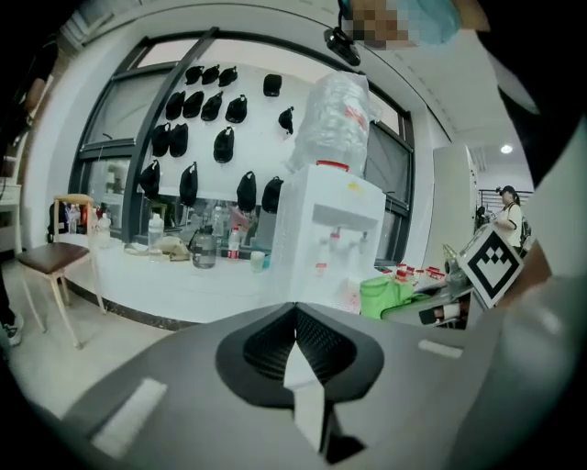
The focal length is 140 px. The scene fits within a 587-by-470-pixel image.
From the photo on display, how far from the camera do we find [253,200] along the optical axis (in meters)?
0.853

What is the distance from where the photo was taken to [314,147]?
0.392 meters

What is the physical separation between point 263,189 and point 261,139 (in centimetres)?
36.5

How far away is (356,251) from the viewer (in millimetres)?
421

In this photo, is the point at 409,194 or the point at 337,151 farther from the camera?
the point at 409,194

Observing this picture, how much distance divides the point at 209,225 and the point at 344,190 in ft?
2.098

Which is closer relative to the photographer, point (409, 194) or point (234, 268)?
point (234, 268)

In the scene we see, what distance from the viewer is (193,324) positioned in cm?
55.9

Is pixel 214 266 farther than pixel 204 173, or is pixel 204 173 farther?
pixel 204 173

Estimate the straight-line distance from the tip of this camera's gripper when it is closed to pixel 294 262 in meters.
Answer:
0.216

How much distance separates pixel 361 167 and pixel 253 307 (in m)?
0.775

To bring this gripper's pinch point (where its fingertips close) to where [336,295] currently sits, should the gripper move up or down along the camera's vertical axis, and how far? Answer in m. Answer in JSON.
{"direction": "down", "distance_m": 0.143}

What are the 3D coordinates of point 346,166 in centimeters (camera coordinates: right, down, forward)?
(16.8, -21.3, 39.3)

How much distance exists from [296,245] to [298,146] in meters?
0.360

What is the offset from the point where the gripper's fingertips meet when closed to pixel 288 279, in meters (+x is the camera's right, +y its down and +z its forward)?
(-0.019, 0.062, 0.232)

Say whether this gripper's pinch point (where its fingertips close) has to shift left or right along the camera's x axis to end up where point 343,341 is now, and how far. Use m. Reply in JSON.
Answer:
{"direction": "right", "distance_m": 0.019}

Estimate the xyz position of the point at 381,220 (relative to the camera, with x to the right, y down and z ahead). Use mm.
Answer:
(286, -44, 403)

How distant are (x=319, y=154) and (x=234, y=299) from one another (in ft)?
2.341

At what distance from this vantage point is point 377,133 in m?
1.084

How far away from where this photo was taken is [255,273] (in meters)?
0.721

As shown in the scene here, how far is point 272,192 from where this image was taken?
868mm

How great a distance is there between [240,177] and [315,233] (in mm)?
749

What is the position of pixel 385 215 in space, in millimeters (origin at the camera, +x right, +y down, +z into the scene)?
(1034, -213, 1363)

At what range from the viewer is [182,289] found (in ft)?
1.743

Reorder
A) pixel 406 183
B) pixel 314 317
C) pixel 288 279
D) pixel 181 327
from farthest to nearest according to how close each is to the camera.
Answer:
pixel 406 183 → pixel 181 327 → pixel 288 279 → pixel 314 317

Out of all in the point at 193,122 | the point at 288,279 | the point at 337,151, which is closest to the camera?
the point at 288,279

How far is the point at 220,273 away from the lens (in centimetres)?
62.8
